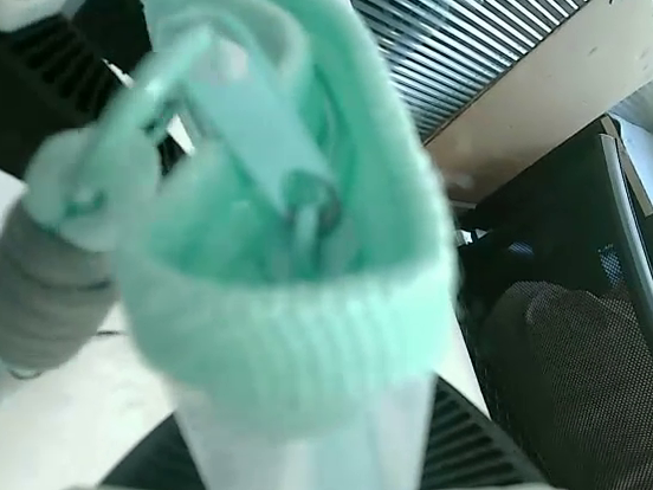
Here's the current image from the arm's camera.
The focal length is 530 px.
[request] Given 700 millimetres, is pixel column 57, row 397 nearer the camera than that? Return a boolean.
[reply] true
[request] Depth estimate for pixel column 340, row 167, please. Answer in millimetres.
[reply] Roughly 87 millimetres.
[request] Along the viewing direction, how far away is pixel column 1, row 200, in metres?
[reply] Its depth is about 0.306 metres.
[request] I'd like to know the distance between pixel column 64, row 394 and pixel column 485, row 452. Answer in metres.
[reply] 0.267 metres or so.
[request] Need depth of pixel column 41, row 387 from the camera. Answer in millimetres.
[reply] About 289 millimetres from the camera.
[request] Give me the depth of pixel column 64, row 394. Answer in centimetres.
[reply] Approximately 29.3 centimetres.
